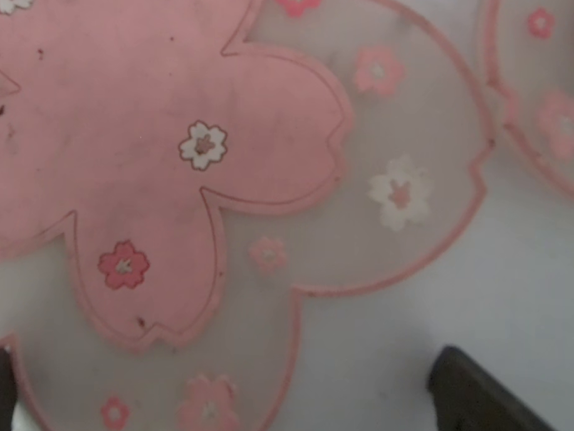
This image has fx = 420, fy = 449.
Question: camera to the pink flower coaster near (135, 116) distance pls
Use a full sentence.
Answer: The pink flower coaster near (135, 116) has a depth from the camera of 9.2 cm.

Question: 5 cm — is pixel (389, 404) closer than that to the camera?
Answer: No.

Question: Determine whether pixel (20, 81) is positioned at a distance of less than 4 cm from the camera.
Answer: No.

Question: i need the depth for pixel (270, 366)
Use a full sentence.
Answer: From the lens, pixel (270, 366) is about 10.6 cm away.

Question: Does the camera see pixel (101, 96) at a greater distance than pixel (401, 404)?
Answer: No.

